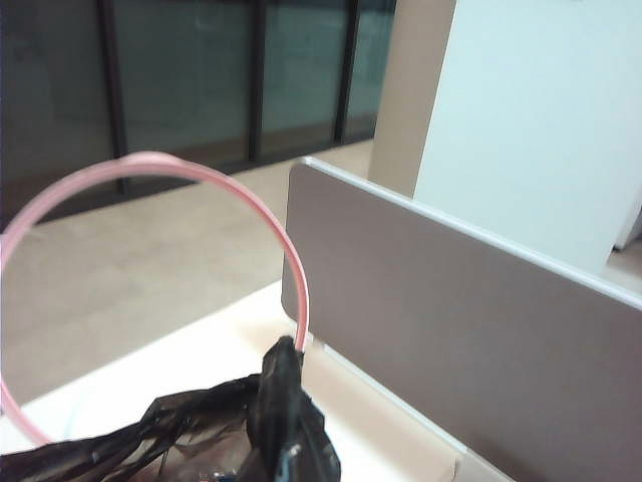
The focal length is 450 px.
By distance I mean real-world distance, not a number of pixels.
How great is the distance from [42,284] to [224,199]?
1.317 metres

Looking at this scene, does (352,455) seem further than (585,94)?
No

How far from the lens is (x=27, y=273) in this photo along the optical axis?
222.0 centimetres

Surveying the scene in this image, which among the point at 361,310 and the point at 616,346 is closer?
the point at 616,346

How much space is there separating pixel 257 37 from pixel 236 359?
9.629 ft

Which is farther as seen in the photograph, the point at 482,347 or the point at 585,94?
the point at 585,94

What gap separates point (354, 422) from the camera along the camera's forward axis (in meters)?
0.731

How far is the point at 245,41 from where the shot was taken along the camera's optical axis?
10.521 ft

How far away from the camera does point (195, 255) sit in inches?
99.54

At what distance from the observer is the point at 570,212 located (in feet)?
6.590

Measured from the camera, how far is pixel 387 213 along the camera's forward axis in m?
0.650

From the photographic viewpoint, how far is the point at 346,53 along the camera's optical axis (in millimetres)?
3967

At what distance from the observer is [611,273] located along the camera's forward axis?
9.341 ft

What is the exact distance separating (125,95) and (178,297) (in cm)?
135.7

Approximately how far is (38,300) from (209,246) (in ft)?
2.870

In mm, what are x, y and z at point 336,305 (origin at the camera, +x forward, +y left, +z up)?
(785, -17, -114)

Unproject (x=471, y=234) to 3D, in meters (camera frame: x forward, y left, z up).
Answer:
(0.573, -0.182, 0.006)

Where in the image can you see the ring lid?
(202, 173)
